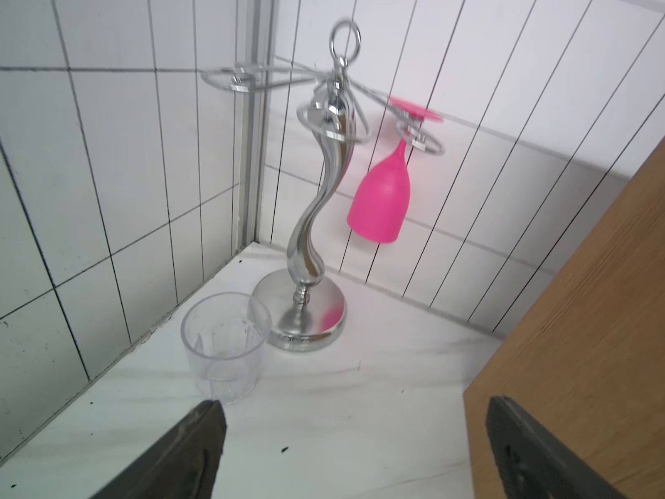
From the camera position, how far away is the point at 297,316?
16.08 inches

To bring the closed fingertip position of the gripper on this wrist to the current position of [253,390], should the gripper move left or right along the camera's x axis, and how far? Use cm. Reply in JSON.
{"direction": "left", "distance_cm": 9.5}

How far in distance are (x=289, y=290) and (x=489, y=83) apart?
39.3cm

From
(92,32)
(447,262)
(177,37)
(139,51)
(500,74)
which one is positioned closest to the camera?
(92,32)

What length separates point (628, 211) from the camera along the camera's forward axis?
0.22 m

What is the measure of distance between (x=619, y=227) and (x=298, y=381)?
1.166ft

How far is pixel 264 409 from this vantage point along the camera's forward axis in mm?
318

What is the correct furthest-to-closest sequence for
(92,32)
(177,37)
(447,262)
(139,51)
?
(447,262)
(177,37)
(139,51)
(92,32)

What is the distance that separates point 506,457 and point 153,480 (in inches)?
3.62

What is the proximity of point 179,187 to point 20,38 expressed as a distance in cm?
19.7

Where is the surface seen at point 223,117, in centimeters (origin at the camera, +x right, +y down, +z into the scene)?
(-16.1, -18.4, 42.1)

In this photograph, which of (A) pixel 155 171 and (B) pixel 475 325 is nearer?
(A) pixel 155 171

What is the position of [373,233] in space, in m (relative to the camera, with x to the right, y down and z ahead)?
(0.059, -0.020, 0.391)

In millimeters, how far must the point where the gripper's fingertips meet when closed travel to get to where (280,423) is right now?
257

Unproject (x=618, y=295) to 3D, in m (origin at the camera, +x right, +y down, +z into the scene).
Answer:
(0.226, 0.034, 0.211)

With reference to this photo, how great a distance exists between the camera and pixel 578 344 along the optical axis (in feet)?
0.76

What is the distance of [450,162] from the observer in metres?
0.42

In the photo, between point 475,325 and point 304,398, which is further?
point 475,325

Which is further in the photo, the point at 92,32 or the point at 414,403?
the point at 414,403

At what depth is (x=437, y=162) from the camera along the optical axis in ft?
1.39

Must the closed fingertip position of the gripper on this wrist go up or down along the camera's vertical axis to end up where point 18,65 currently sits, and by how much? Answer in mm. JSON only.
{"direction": "up", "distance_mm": 172}

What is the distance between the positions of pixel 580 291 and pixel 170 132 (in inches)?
18.30

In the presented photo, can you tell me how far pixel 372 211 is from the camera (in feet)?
1.22

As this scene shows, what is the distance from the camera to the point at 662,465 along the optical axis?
6.07 inches

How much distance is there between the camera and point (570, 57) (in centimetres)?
32.8

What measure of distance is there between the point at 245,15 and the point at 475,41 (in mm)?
305

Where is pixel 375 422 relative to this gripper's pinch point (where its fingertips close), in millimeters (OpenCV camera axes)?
(48, 144, 237)
